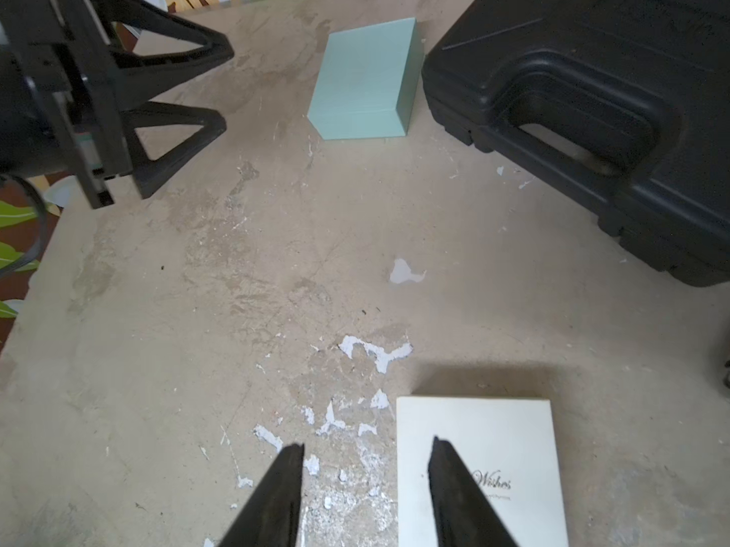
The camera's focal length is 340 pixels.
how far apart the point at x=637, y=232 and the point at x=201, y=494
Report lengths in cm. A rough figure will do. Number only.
38
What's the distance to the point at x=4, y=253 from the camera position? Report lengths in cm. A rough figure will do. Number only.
51
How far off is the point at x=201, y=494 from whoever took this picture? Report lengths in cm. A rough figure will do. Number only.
30
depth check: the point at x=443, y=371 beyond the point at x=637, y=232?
Yep
